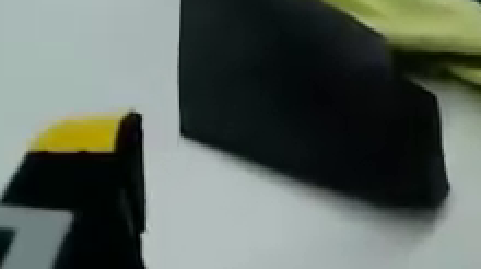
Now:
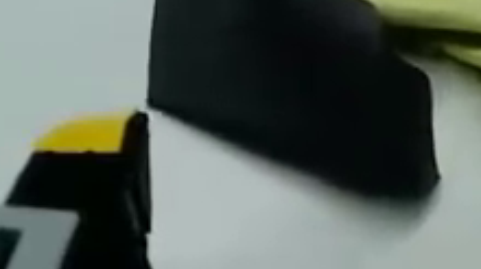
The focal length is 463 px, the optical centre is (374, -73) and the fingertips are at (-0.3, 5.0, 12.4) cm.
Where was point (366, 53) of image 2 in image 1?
[377, 80]
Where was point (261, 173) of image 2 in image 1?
[282, 191]
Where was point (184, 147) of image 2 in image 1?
[210, 169]
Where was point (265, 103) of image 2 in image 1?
[283, 127]
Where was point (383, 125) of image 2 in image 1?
[395, 144]
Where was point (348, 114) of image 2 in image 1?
[363, 135]
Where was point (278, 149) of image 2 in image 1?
[298, 168]
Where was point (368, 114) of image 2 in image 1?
[381, 135]
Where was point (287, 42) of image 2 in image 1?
[303, 72]
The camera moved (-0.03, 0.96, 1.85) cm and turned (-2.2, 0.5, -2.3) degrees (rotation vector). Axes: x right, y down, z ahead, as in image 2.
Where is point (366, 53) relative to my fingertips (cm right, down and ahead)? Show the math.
In image 1: (377, 80)
Lens distortion: small
Without the rotation = (377, 80) rotated by (2.2, -0.5, 2.3) degrees = (367, 60)
Shift in y = 60 − 53 = 7 px, too small to triangulate
Depth by eye ≈ 19.6 cm
Right of the camera ≈ -0.4 cm
Down from the camera ≈ 5.5 cm
Offset = (right, down, depth) − fingertips = (-0.4, 5.5, 19.6) − (-0.3, 5.0, 12.4) = (-0.1, 0.5, 7.2) cm
Would the fingertips close on that exact spot? no
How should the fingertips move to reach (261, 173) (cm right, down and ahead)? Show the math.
In image 1: (282, 191)
Lens distortion: too large to triangulate
Depth by eye ≈ 17.7 cm
Right of the camera ≈ -5.0 cm
Down from the camera ≈ 10.7 cm
Offset = (right, down, depth) − fingertips = (-5.0, 10.7, 17.7) − (-0.3, 5.0, 12.4) = (-4.7, 5.7, 5.3) cm
Would the fingertips close on that exact spot? no
